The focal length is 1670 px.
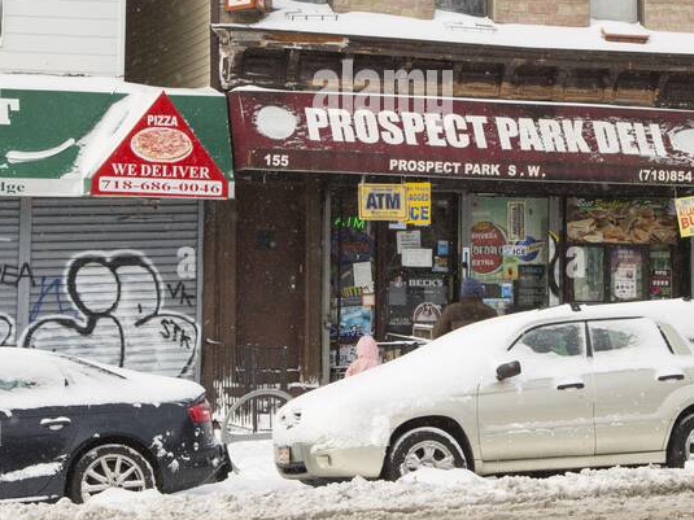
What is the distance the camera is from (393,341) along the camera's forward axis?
20.0 meters

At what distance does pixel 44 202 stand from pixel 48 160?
97 centimetres

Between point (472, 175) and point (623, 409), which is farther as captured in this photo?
point (472, 175)

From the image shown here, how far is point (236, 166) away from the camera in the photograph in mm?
18767

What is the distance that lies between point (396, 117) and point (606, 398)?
6.52 meters

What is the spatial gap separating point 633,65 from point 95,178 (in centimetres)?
697

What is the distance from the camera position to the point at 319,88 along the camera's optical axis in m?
19.7

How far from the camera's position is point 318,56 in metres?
19.6

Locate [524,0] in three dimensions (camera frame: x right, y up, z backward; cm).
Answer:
(222, 324, -2072)

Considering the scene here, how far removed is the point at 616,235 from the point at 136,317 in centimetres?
624

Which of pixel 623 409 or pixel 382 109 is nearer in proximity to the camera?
pixel 623 409

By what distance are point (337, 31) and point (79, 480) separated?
27.0ft

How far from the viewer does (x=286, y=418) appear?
1375 centimetres

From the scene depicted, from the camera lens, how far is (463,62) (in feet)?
65.9

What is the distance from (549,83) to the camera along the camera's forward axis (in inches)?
806

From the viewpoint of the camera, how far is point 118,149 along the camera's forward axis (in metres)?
18.0

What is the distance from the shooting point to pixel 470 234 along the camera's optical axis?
20.7 metres

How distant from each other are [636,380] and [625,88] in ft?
25.1

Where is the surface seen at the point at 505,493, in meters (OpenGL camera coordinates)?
(1.19, -1.75, -12.67)

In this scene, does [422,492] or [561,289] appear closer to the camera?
[422,492]

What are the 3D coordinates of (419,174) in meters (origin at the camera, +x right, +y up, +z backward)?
(0.84, 0.99, -19.38)
